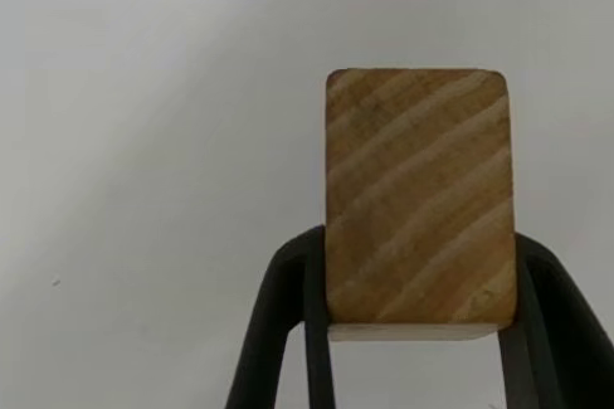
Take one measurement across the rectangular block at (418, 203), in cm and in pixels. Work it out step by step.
Actual span ~ 2.4 cm
Endpoints: (326, 203), (512, 203)
Span in the image = 512 - 326 = 186 px
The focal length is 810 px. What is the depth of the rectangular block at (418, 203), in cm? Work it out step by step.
Depth = focal length * actual span / span in the image = 810 * 2.4 / 186 = 10.5 cm
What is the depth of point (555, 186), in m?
0.240
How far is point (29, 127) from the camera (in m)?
0.232
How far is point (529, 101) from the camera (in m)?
0.227
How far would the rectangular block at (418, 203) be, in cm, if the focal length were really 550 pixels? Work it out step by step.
Depth = focal length * actual span / span in the image = 550 * 2.4 / 186 = 7.1 cm
